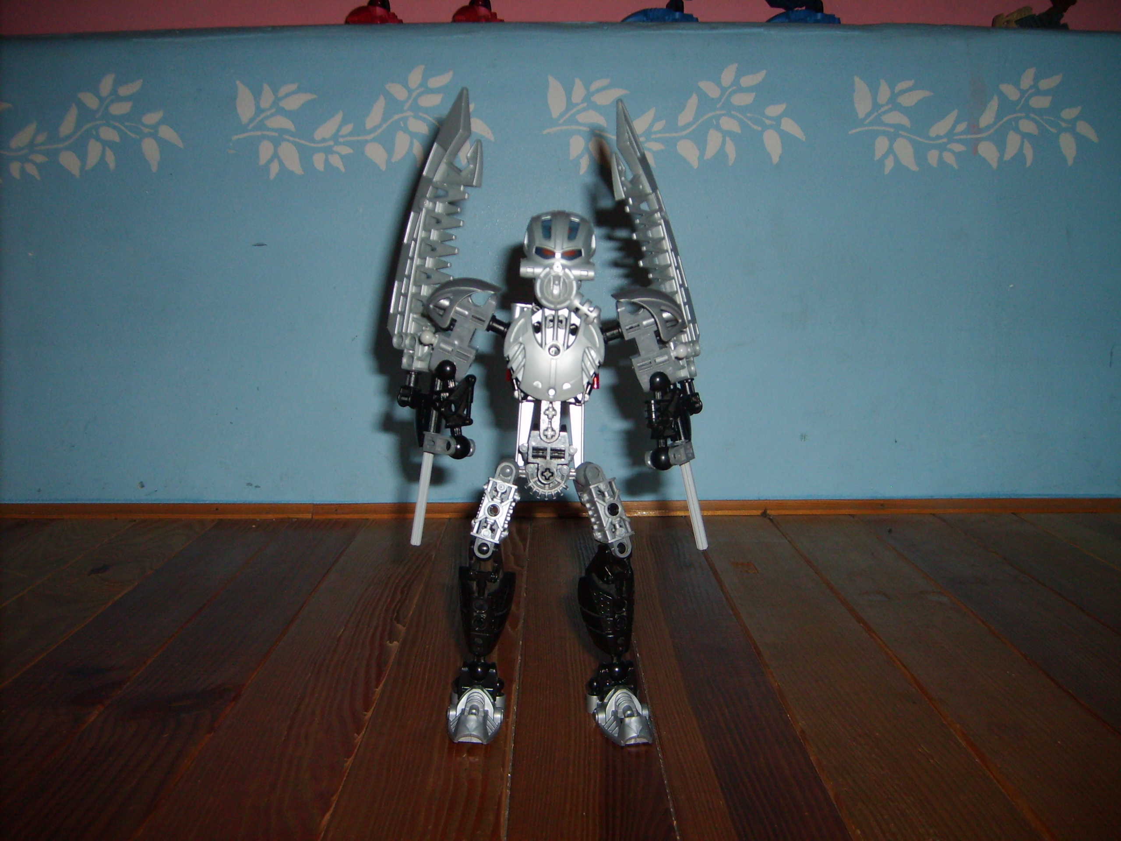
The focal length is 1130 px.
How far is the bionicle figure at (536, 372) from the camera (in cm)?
48.3
